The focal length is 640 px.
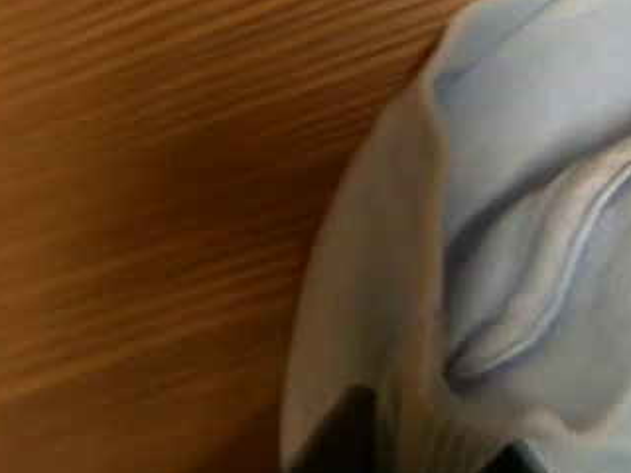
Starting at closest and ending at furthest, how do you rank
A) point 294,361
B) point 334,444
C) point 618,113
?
point 334,444 → point 618,113 → point 294,361

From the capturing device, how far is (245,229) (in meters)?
0.137

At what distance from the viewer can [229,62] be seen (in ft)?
0.433

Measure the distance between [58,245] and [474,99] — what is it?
0.093 m

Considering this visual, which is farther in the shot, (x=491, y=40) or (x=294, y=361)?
(x=294, y=361)

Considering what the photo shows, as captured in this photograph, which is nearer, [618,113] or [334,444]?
[334,444]

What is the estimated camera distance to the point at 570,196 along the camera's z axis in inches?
4.61

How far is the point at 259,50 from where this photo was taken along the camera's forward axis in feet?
0.427

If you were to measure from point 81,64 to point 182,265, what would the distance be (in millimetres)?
46

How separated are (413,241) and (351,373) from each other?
0.097 feet

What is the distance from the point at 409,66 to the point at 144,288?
0.073 metres

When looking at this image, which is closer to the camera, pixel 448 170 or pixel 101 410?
pixel 448 170

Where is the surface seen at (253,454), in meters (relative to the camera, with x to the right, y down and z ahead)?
(-0.013, 0.047, 0.145)

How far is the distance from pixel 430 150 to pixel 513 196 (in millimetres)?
19

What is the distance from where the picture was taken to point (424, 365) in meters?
0.127

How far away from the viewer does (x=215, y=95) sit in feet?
0.439

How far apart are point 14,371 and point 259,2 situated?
0.097 meters

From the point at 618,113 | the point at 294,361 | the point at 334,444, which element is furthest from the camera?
the point at 294,361

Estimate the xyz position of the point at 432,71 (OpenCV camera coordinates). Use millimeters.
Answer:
(23, -32, 122)

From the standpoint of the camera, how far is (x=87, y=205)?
0.472 ft

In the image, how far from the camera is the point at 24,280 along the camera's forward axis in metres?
0.150

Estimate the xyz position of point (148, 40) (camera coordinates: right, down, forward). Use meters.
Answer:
(-0.033, -0.040, 0.135)

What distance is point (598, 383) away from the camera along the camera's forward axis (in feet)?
0.399
